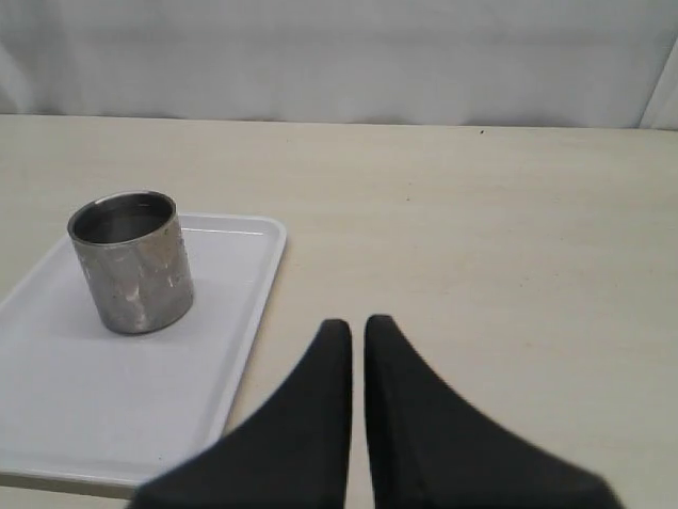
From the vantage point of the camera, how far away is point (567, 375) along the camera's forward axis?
35.2 centimetres

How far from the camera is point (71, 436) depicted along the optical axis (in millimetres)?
310

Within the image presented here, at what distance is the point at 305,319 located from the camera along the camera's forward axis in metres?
0.389

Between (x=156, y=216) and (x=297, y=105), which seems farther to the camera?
(x=297, y=105)

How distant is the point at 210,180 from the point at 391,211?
19.6 centimetres

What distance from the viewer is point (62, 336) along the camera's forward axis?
14.60 inches

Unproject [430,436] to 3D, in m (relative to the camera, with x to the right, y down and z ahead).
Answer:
(0.012, 0.023, 0.069)

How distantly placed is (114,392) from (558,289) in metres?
0.330

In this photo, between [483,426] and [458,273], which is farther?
[458,273]

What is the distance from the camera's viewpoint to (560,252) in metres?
0.460

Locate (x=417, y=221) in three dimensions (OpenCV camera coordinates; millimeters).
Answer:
(74, -31, 497)

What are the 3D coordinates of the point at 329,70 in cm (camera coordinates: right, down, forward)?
(-1.1, -22.2, 63.0)

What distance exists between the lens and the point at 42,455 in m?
0.301

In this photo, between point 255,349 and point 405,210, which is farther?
point 405,210

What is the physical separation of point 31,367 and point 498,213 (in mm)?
406

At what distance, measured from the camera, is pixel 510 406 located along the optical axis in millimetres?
332

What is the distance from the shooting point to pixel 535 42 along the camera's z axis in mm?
614

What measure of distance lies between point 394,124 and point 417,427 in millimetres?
637

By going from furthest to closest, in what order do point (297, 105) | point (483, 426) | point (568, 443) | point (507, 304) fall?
1. point (297, 105)
2. point (507, 304)
3. point (568, 443)
4. point (483, 426)

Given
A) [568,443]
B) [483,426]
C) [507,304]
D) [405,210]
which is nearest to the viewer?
[483,426]

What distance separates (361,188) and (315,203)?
5.7cm

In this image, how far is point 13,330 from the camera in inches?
14.69

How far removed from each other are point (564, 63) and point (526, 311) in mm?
376
